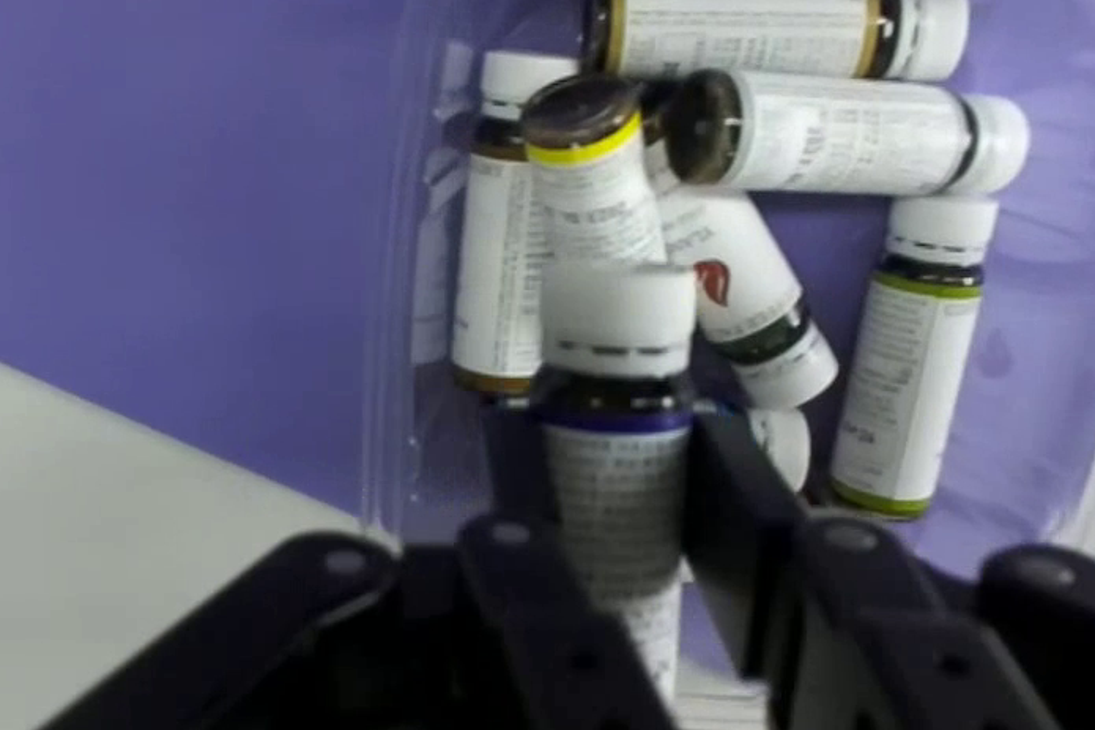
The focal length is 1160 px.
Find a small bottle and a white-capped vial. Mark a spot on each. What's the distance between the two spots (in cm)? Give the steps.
Small bottle: pixel (925, 292), depth ≈ 26.3 cm
White-capped vial: pixel (504, 245), depth ≈ 26.4 cm
Offset in the image plane ≈ 9.6 cm
Depth offset = 26.4 − 26.3 = 0.1 cm
Straight-line distance = √(offset in the image plane² + depth offset²) = √(9.6² + 0.1²) = 9.6 cm
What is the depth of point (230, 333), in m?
0.298
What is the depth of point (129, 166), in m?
0.285
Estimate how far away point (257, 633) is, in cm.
10.8
